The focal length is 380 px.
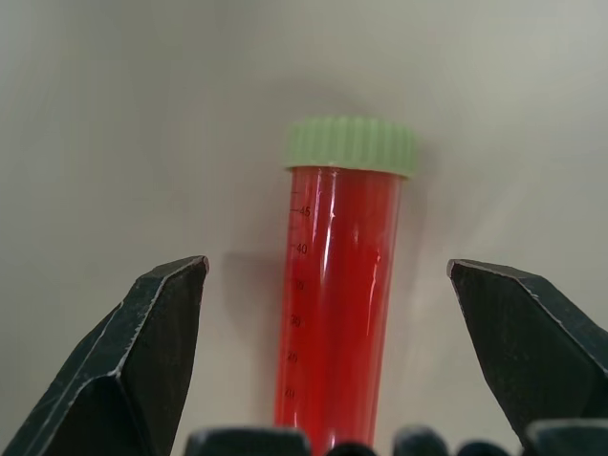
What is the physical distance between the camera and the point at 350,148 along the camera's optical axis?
98 mm

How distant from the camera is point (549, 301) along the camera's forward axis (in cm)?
6.8

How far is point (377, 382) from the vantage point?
0.115 metres

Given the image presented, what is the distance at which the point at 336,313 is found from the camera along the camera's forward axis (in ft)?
0.344

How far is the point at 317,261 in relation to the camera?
0.105m

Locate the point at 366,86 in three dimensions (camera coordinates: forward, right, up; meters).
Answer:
(0.124, 0.021, 0.047)

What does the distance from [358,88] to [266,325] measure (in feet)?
0.277

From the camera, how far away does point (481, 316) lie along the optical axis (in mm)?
86

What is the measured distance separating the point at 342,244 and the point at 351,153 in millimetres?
24

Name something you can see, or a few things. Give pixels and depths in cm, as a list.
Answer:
- red tube [337,305]: 10.5 cm

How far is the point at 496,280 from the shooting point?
8.0cm

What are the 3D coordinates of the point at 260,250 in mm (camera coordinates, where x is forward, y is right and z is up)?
(126, -14, -8)

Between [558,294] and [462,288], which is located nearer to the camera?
[558,294]

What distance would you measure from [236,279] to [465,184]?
0.082 meters

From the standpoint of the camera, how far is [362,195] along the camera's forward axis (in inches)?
3.99

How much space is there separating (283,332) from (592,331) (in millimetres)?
76

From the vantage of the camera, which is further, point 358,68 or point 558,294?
point 358,68
